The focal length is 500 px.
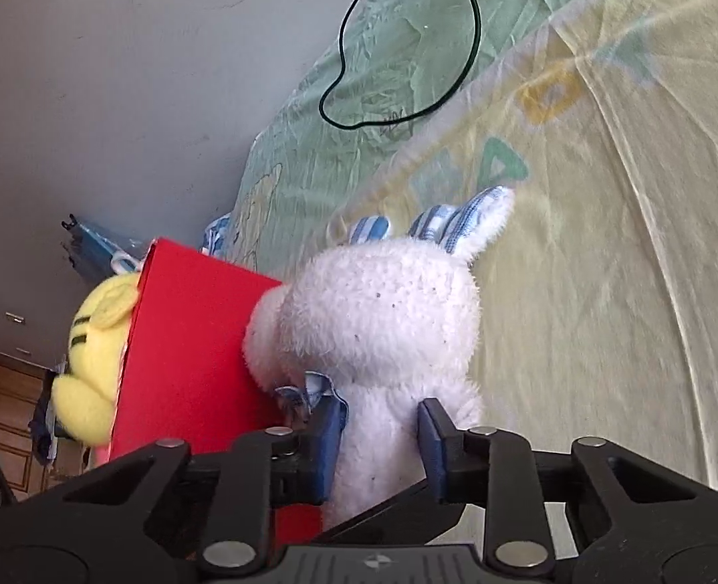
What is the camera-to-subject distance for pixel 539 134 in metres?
0.210

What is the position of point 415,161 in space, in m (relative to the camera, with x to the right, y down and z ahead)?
(0.034, -0.079, 0.294)

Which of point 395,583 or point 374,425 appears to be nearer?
point 395,583

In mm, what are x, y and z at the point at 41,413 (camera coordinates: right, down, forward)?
(-994, 377, 1297)

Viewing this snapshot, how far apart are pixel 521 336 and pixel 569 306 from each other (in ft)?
0.080

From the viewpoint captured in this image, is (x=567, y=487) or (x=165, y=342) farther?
(x=165, y=342)

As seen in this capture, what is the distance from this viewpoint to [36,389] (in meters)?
2.323

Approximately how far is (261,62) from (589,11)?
49.8 cm

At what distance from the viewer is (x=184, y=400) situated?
25.1 centimetres

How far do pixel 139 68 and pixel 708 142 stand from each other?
2.274 feet

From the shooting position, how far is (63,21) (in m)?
0.519

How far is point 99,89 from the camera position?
63.9 cm

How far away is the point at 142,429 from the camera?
231 mm

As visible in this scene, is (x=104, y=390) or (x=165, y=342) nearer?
(x=104, y=390)

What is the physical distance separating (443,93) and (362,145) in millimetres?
99

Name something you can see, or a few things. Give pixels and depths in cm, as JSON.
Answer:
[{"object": "bed sheet", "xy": [677, 187], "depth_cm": 14.3}, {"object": "yellow plush toy", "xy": [101, 348], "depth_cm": 24.1}, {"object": "red box", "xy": [191, 354], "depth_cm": 26.4}]

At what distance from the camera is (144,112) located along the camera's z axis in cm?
68.7

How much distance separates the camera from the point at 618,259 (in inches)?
6.25
